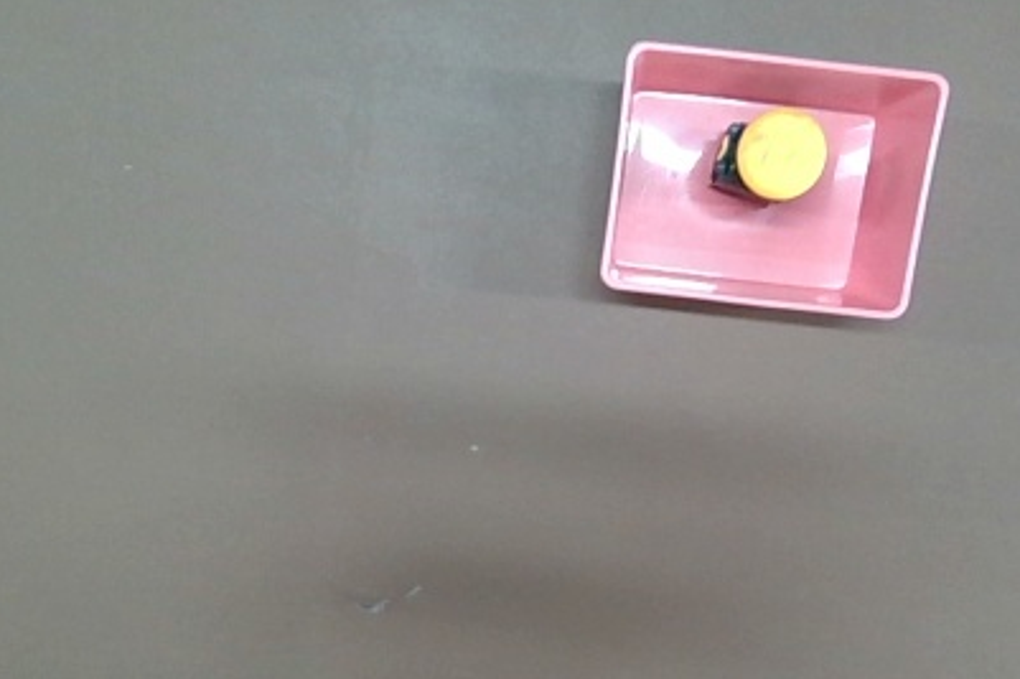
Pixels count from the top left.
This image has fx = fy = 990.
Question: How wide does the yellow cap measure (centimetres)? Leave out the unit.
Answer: 4.1

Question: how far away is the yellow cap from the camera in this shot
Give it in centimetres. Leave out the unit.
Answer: 43.0

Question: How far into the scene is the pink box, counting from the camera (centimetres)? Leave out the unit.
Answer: 51.8

